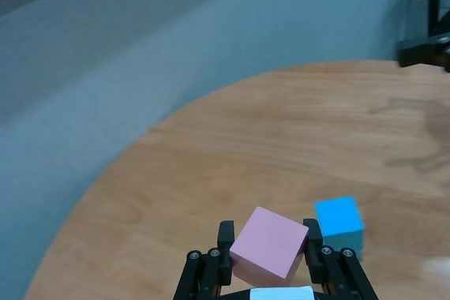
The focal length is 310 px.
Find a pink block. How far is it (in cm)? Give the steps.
Position in the image: (268, 245)
Edge pixels: (250, 284), (284, 217)
Span in the image = √((284 − 250)² + (284 − 217)²) = 75 px
Real span ≈ 3.9 cm
Depth = focal length × real span ÷ span in the image = 310 × 3.9 ÷ 75 = 16.1 cm
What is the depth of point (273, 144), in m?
0.388
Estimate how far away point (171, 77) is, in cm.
48.2
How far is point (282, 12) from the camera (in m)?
0.633
